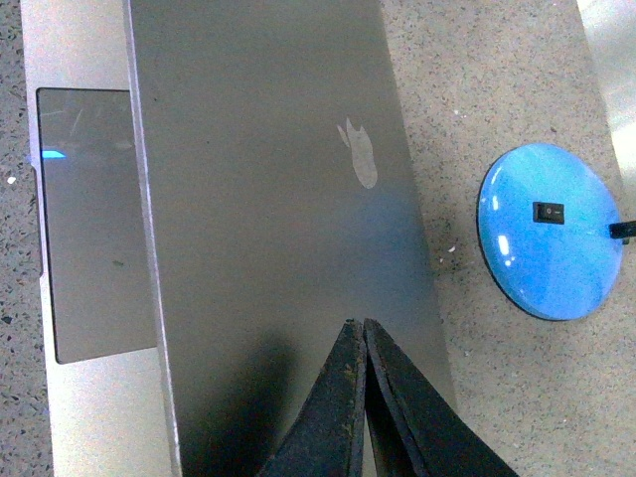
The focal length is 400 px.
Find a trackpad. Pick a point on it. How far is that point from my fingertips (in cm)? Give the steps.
Where the fingertips would meet: at (349, 332), depth ≈ 10.0 cm
Trackpad: at (97, 262), depth ≈ 19.4 cm
Ahead = object depth − fingertip depth = 19.4 − 10.0 = 9.4 cm
Right of the fingertips ≈ -11.7 cm
Down from the fingertips ≈ -1.3 cm
Distance = √(ahead² + right² + down²) = √(9.4² + (-11.7)² + (-1.3)²) = 15.1 cm
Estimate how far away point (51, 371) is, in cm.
17.9
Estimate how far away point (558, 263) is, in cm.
28.3
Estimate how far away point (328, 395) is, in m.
0.071
